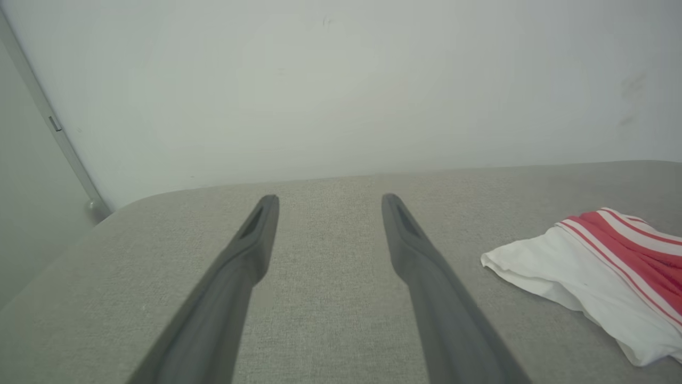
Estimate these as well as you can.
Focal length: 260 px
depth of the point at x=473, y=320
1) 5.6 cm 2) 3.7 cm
1)
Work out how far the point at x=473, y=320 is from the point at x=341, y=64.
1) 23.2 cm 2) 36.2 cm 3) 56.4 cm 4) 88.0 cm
3)
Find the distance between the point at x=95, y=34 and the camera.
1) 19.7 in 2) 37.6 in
1)
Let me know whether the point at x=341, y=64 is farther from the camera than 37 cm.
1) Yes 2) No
1)
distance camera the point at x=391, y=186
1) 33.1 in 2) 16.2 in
2)
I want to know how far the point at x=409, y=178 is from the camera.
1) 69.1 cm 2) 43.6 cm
2)
